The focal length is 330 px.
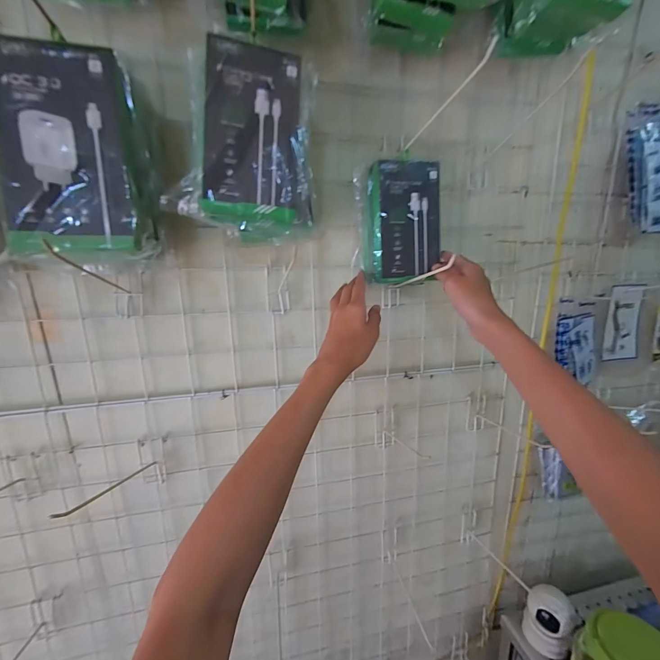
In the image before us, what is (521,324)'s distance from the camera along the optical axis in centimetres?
59.1

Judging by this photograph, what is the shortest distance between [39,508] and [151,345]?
0.272 meters

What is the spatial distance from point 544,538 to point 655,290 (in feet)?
1.839

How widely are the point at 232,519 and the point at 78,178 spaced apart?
318 mm

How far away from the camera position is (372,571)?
0.626 meters

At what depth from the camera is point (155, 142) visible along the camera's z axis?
35.3 centimetres

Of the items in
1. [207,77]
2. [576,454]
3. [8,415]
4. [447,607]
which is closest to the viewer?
[576,454]

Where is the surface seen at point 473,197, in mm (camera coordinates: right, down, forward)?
(226, -208, 517)

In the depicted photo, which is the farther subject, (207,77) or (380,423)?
(380,423)

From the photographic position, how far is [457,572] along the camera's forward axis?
2.247 feet

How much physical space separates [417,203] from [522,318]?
1.024 ft

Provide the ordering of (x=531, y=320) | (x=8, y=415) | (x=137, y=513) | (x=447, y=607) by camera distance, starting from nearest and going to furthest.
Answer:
(x=8, y=415)
(x=137, y=513)
(x=531, y=320)
(x=447, y=607)

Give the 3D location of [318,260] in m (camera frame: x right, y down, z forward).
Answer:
(-0.016, -0.103, 0.487)

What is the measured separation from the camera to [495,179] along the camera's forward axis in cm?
51.9

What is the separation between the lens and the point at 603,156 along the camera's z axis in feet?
1.763

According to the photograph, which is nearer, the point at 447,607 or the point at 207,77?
the point at 207,77

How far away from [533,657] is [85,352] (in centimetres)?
90.5

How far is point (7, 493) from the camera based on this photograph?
0.435 metres

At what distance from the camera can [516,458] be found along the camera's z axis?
65.2 centimetres

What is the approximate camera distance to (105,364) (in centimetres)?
45.0

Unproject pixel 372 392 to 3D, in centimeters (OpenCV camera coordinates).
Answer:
(7.1, 10.4, 54.3)

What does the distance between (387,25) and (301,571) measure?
821mm

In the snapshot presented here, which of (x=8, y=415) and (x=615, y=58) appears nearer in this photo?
(x=8, y=415)
